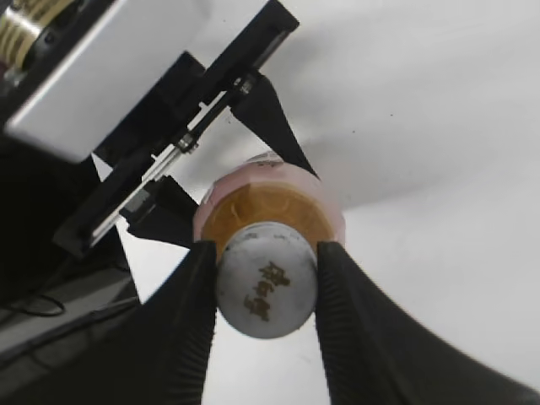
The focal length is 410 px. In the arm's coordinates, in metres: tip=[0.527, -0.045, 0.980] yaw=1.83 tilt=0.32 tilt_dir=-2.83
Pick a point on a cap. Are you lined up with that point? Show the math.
Cap: pixel (266, 281)
Going straight down, the gripper lands at: (268, 274)
Gap right in the image ≈ -0.001 m
Gap up in the image ≈ 0.005 m
Image right, in the arm's axes = (cos(yaw), sin(yaw)) = (cos(1.83), sin(1.83)) = (-0.256, 0.967)
Image up, in the arm's axes = (-sin(yaw), cos(yaw)) = (-0.967, -0.256)
Move = gap right * image right + gap up * image up = -0.001 * (-0.256, 0.967) + 0.005 * (-0.967, -0.256) = (-0.005, -0.002) m
Target = tip + move = (0.527, -0.045) + (-0.005, -0.002) = (0.522, -0.047) m
Distance to move = sqrt((-0.005)^2 + (-0.002)^2) = 0.005 m
Lined up (within 0.02 m)? 0.005 < 0.02, so yes
